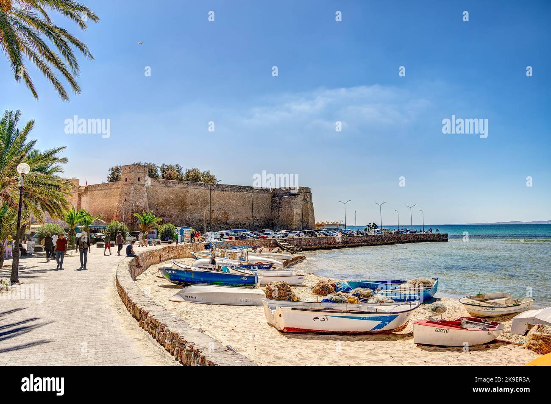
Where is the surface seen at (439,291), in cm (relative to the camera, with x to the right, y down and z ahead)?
(667, 363, 1456)

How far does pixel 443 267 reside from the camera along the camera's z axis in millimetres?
22859

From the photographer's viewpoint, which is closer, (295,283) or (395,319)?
(395,319)

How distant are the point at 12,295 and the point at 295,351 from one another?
229 inches

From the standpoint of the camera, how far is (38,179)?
39.7ft

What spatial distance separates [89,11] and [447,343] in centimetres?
1081

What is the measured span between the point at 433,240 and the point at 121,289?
56370mm

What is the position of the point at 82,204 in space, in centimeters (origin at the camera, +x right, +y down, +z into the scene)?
(-2218, 24, 4131)

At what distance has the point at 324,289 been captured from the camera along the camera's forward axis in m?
12.4

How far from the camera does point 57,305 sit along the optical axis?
21.3ft

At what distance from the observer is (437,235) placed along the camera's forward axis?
56688 mm

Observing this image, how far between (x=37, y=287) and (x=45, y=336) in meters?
4.17

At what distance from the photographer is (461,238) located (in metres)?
65.7

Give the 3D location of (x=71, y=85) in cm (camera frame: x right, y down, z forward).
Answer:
(-513, -294, 905)

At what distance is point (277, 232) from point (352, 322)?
36880 millimetres

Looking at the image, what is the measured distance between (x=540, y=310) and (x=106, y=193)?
39442 mm

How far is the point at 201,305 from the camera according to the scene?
31.4ft

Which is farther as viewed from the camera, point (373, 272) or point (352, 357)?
point (373, 272)

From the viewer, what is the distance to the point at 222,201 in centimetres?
4453

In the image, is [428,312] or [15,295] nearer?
[15,295]

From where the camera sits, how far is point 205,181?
172 feet

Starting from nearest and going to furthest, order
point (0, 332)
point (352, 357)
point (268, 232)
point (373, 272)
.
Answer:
point (0, 332), point (352, 357), point (373, 272), point (268, 232)

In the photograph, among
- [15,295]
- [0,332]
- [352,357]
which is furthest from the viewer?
[15,295]
